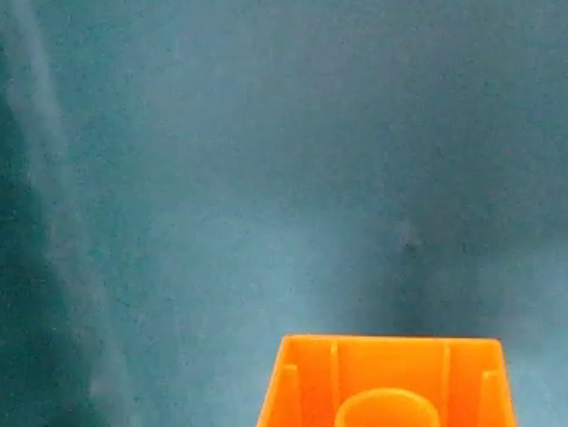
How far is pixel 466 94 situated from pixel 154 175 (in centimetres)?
6.1

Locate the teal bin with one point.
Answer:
[396, 103]

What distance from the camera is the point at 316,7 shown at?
0.404 ft

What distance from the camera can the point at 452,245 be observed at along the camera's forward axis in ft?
0.406

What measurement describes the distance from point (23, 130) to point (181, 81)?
32 mm

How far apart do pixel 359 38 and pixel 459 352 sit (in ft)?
0.204

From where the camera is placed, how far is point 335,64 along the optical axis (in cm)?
12.4

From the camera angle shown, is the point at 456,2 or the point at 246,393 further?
the point at 246,393

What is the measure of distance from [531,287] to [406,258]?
2.4cm

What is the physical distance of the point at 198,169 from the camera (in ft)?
0.437

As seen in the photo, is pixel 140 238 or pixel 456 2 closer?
pixel 456 2

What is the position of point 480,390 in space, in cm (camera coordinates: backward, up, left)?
(-8.6, -2.3, -2.6)

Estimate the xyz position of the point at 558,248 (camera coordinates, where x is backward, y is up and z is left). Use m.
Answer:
(-0.119, -0.006, -0.051)

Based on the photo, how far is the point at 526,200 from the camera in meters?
0.119

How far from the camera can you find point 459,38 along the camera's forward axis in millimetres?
118

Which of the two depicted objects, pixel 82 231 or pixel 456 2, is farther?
pixel 82 231

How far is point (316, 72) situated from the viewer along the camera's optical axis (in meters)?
0.125

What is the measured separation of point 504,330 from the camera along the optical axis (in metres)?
0.124
